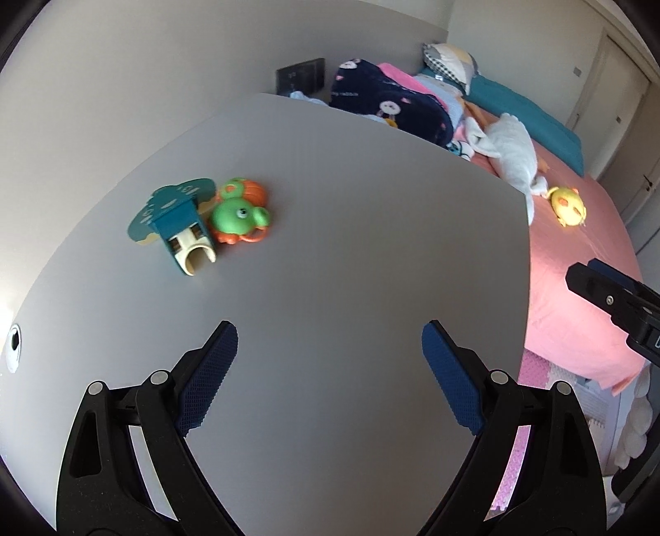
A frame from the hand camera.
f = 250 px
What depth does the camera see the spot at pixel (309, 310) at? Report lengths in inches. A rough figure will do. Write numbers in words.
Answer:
Seven inches
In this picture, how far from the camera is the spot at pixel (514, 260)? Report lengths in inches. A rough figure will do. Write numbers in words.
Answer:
Nine inches
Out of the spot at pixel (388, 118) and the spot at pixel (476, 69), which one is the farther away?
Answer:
The spot at pixel (476, 69)
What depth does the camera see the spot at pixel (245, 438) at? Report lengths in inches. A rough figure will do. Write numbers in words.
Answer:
Five inches
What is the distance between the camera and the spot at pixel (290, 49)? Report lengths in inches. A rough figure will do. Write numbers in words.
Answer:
Fifteen inches
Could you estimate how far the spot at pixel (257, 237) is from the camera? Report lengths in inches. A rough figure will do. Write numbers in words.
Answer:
Eight inches
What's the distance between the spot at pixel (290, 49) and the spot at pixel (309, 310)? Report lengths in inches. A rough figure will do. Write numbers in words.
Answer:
Twenty inches
